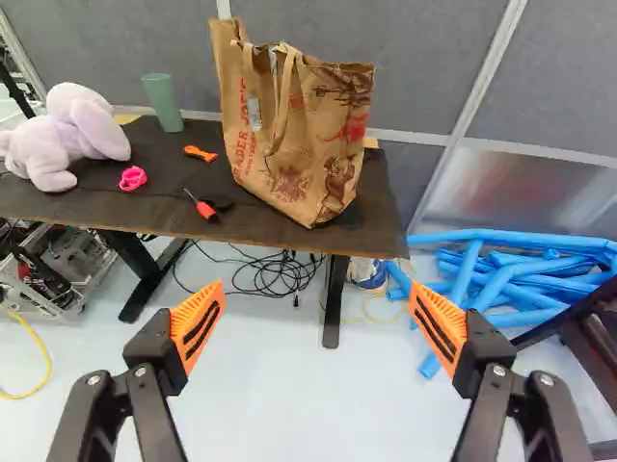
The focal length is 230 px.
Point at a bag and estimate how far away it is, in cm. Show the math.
Location: (294, 110)
Endpoints: (270, 203), (292, 47)
Size in the image = √((292 - 270)² + (203 - 47)²) = 158 px
Physical size ≈ 29.6 cm
Distance = focal length × physical size / size in the image = 230 × 29.6 / 158 = 43.1 cm
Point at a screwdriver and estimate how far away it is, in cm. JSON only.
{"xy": [204, 209], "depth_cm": 52.7}
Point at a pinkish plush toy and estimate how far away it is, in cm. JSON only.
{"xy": [78, 129], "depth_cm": 57.1}
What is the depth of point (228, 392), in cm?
84.0
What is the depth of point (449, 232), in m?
1.183
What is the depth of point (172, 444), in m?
0.079
